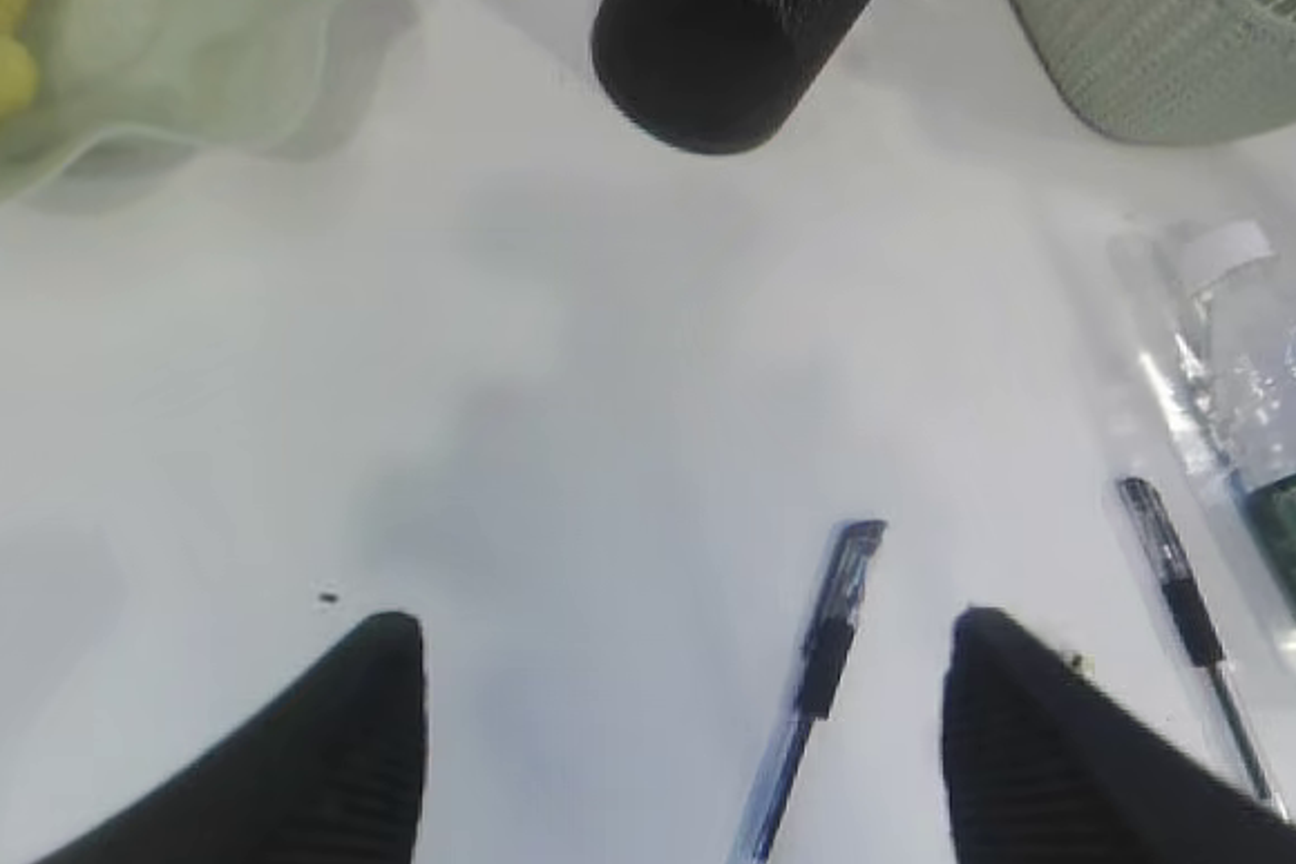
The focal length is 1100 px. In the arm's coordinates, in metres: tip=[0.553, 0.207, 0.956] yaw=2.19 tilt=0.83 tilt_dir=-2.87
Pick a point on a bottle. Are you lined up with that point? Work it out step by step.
Bottle: pixel (1292, 505)
Where the gripper would land if it went straight down: (424, 785)
Offset right in the image ≈ 0.286 m
Offset up in the image ≈ 0.100 m
Image right, in the arm's axes = (cos(yaw), sin(yaw)) = (cos(2.19), sin(2.19)) = (-0.580, 0.814)
Image up, in the arm's axes = (-sin(yaw), cos(yaw)) = (-0.814, -0.580)
Move = offset right × image right + offset up × image up = 0.286 × (-0.580, 0.814) + 0.100 × (-0.814, -0.580) = (-0.247, 0.175) m
Target = tip + move = (0.553, 0.207) + (-0.247, 0.175) = (0.306, 0.382) m
Length of the move = √((-0.247)² + 0.175²) = 0.303 m
Lined up (within 0.02 m)? 0.303 ≥ 0.02, so no
